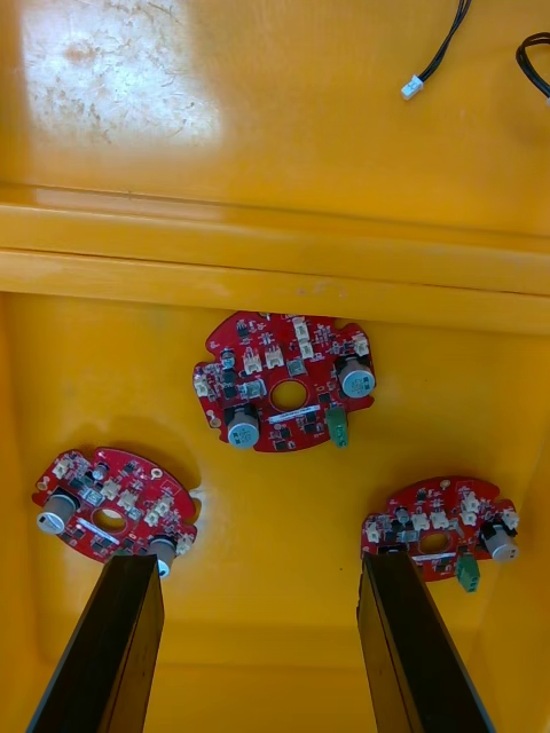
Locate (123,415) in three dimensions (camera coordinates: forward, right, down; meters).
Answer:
(0.247, -0.077, 0.033)

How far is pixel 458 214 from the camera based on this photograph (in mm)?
217

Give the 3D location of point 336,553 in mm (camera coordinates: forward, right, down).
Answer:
(284, 46, 126)

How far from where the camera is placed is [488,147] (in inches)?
8.18

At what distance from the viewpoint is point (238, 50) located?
19.2cm

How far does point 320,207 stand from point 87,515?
0.213m

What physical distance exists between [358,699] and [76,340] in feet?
1.005

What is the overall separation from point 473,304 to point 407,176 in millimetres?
80

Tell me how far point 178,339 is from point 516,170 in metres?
0.184

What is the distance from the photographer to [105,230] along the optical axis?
153 millimetres

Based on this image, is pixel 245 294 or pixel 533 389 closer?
pixel 245 294

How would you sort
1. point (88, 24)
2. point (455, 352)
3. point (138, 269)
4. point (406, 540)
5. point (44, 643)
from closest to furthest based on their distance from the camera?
point (138, 269), point (88, 24), point (455, 352), point (406, 540), point (44, 643)

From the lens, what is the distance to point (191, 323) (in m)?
0.230

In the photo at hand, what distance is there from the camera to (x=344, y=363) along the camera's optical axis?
0.223 m

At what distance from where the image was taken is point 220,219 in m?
0.168

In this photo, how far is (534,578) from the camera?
10.37 inches

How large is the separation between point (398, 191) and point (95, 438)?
20.5 centimetres

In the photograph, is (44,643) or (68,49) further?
(44,643)

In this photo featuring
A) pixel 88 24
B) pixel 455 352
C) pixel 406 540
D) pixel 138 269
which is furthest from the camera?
pixel 406 540

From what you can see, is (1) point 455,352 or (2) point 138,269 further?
(1) point 455,352

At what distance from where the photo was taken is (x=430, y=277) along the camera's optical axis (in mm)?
162

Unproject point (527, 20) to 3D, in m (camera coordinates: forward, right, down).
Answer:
(0.191, 0.113, -0.144)

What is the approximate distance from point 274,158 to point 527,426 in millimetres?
203
